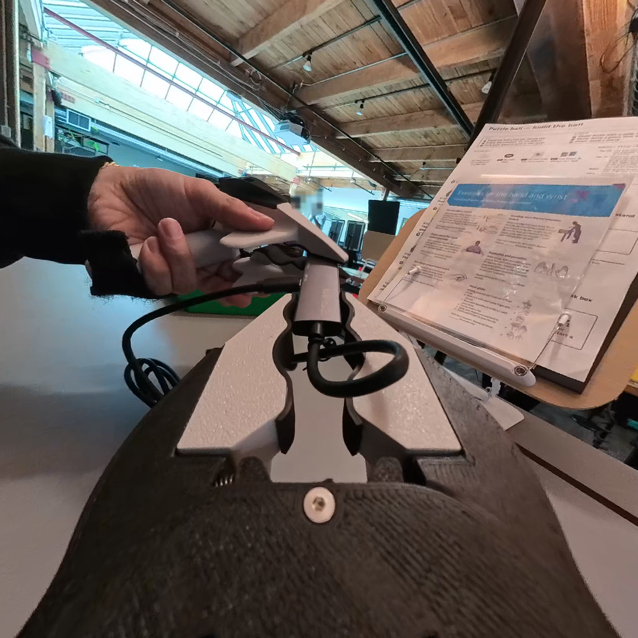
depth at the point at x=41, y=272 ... 44 centimeters
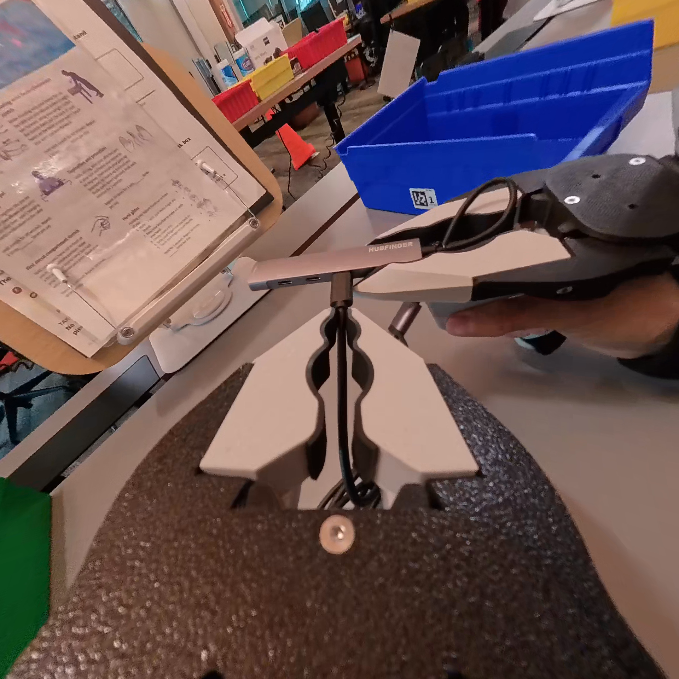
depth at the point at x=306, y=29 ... 456 centimeters
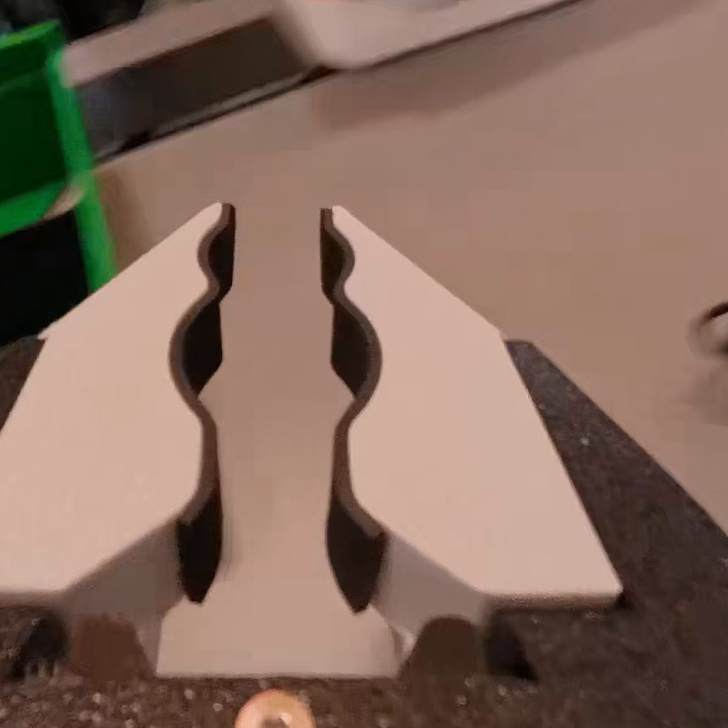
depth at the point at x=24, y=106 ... 37 centimeters
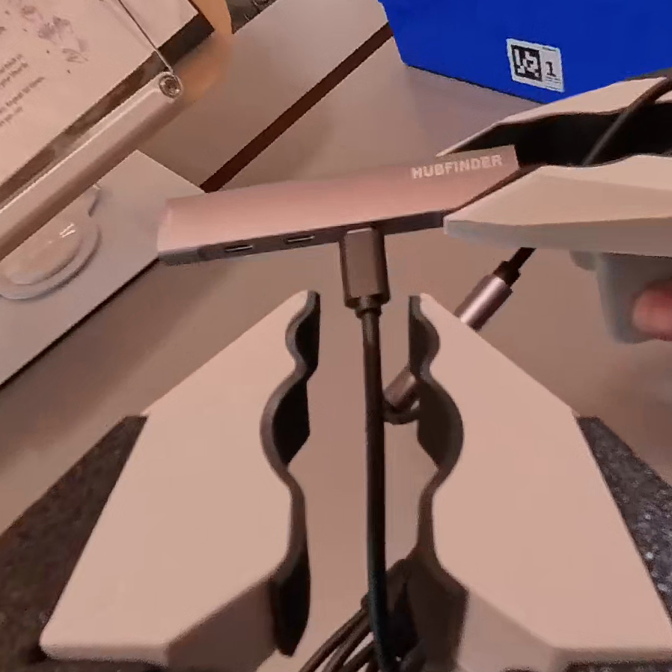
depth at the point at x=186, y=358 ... 37 centimeters
